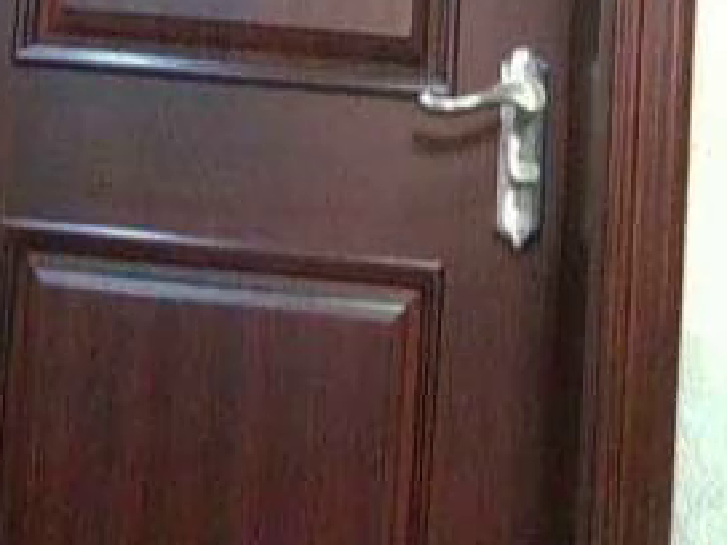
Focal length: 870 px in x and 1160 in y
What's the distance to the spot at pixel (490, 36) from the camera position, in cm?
87.7 centimetres
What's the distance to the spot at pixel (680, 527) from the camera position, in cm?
73.3 centimetres
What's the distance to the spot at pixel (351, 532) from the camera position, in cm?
81.6 centimetres
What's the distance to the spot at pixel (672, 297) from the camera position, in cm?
73.6 centimetres
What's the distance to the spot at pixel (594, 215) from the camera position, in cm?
78.0 centimetres
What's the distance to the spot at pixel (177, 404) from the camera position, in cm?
82.4 centimetres
